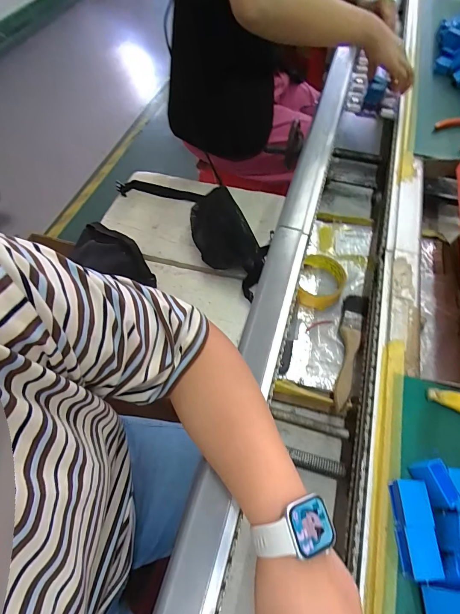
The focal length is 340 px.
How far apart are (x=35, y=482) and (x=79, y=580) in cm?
9.5

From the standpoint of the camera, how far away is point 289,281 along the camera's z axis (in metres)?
0.456

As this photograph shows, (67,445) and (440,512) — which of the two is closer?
(67,445)

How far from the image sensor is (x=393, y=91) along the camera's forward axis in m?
0.693

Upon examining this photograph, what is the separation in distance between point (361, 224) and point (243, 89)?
1.801 ft

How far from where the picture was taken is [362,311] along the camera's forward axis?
52.5 centimetres

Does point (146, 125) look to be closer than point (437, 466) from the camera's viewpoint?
No

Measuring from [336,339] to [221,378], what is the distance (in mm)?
240

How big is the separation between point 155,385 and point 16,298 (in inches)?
6.27

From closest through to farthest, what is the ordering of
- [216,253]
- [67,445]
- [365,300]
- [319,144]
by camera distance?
1. [67,445]
2. [365,300]
3. [319,144]
4. [216,253]

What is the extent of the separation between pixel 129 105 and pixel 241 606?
92.19 inches

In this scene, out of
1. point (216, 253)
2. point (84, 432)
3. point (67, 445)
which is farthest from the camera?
point (216, 253)

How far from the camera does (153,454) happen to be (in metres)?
0.499

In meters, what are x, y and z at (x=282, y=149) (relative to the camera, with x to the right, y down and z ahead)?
(0.127, -0.383, 0.827)

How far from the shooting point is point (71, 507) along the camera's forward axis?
241mm

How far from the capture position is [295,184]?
1.815ft

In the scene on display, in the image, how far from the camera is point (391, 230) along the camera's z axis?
51.2 cm

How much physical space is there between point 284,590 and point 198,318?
227 millimetres

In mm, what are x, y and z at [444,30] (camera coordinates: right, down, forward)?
(508, -654, 808)

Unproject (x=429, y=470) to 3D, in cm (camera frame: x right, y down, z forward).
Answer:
(18.1, 14.9, 31.1)

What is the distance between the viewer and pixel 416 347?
1.342ft

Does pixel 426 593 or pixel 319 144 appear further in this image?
pixel 319 144

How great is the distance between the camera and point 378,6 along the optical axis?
0.824 meters
